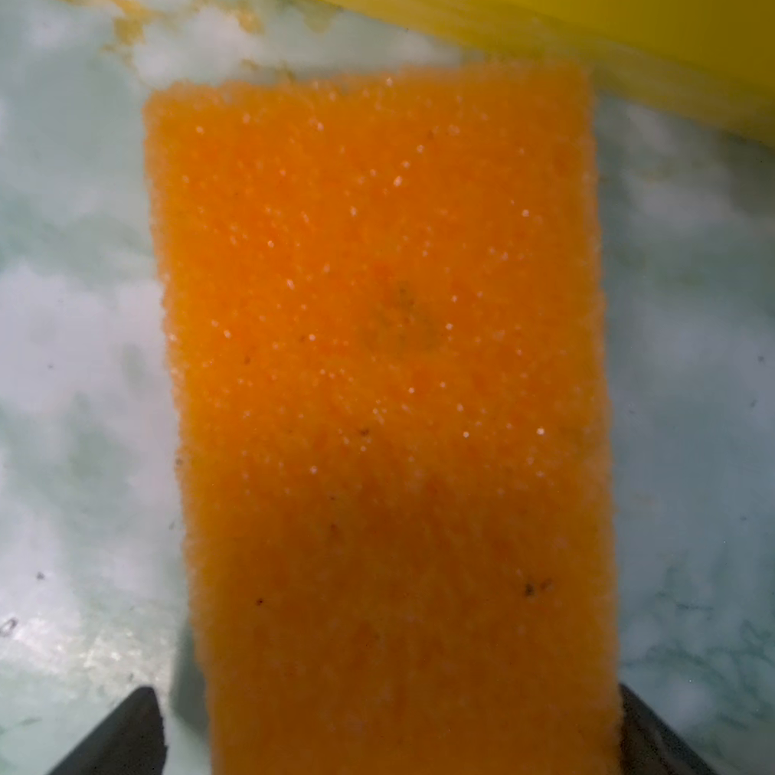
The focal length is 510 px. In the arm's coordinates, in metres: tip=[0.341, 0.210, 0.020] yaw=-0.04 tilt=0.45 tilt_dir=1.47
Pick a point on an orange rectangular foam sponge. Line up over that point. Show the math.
Orange rectangular foam sponge: pixel (374, 214)
Spot straight below the gripper: (364, 716)
Error right in the picture ≈ 0.001 m
Error up in the picture ≈ 0.081 m
Picture right, in the arm's axes = (cos(yaw), sin(yaw)) = (cos(-0.04), sin(-0.04)) = (0.999, -0.040)
Picture up, in the arm's axes = (-sin(yaw), cos(yaw)) = (0.040, 0.999)
Move = error right × picture right + error up × picture up = 0.001 × (0.999, -0.040) + 0.081 × (0.040, 0.999) = (0.004, 0.081) m
New position = tip + move = (0.341, 0.210) + (0.004, 0.081) = (0.345, 0.291) m
Distance to move = √(0.004² + 0.081²) = 0.081 m
Already lined up (within 0.02 m)? 0.081 ≥ 0.02, so no
